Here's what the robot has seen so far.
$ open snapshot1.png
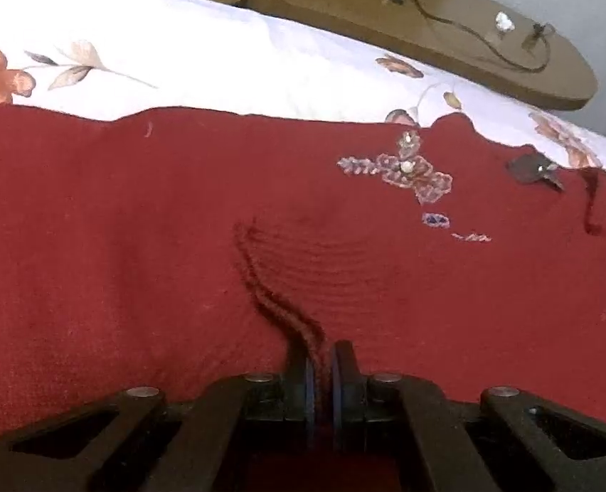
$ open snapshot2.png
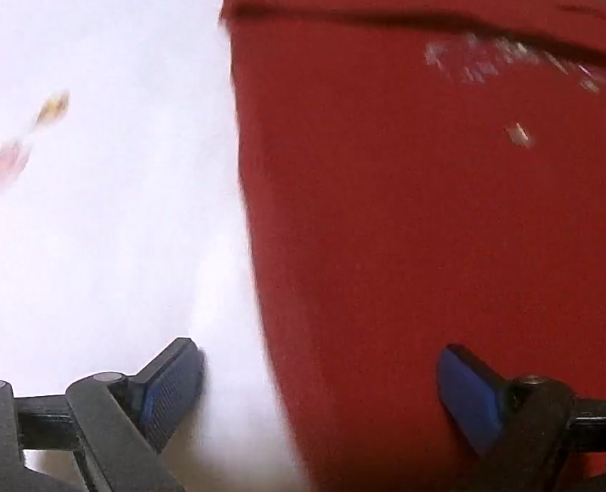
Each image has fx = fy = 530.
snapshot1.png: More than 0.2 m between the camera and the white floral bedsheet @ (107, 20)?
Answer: Yes.
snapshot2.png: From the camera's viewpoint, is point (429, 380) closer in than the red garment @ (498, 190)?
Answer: Yes.
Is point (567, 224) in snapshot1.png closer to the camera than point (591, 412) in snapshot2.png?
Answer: No.
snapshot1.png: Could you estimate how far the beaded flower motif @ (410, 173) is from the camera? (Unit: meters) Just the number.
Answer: 0.259
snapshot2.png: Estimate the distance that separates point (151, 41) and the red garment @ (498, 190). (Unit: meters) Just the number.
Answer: 0.198
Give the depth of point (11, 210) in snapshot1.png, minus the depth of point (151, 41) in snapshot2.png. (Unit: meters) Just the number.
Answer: -0.115
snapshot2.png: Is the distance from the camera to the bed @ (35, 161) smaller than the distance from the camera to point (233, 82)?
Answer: Yes.
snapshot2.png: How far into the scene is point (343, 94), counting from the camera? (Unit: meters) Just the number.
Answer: 0.269
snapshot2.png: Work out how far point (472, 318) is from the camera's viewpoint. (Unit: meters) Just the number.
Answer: 0.192
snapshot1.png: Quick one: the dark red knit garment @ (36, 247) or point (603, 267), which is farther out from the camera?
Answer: point (603, 267)
